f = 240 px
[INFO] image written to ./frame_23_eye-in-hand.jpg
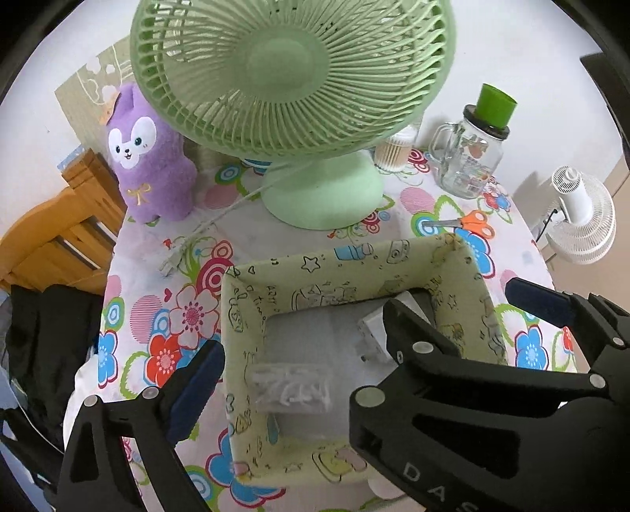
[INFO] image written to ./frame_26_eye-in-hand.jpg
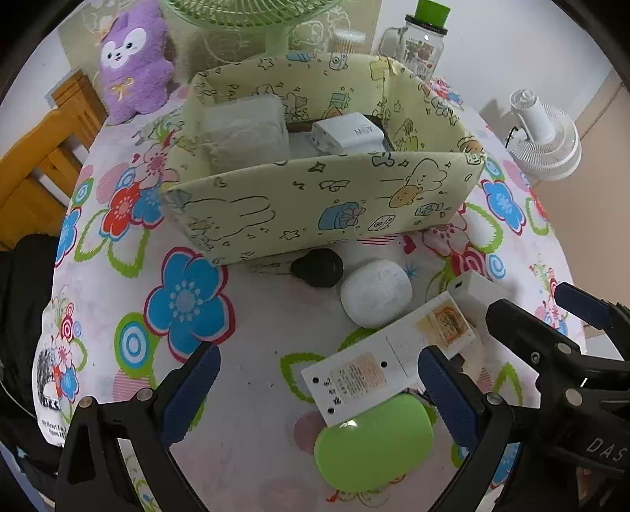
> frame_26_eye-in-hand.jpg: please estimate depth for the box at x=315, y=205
Close to 12.9 centimetres.
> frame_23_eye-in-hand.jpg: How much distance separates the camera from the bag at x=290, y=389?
Roughly 14.4 centimetres.
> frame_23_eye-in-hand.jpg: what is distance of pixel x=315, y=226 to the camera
Estimated at 29.7 centimetres.
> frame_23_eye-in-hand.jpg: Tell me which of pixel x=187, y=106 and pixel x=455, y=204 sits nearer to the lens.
Pixel x=187, y=106 is nearer the lens.
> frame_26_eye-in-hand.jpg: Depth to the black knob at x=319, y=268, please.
Close to 18.6 centimetres.
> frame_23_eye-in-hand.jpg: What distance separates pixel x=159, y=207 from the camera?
Estimated at 28.0 centimetres.
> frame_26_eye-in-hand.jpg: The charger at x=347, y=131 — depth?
I'd estimate 19.6 centimetres.
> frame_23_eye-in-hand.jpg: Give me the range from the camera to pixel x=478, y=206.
I'd say 32.1 centimetres.
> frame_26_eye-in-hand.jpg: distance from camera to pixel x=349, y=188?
Around 12.0 centimetres.
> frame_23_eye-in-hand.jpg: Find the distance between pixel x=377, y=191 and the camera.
31.6 centimetres.
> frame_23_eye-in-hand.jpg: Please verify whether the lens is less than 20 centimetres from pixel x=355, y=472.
yes
